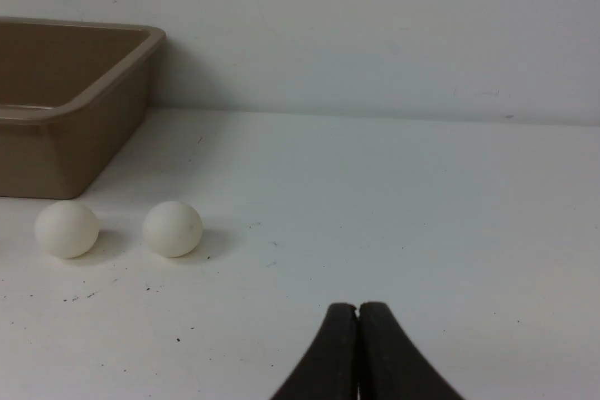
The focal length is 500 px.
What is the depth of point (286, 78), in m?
0.564
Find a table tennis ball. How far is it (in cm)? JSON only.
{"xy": [173, 227], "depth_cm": 34.6}
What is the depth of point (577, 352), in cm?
31.0
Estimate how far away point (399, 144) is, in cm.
52.8
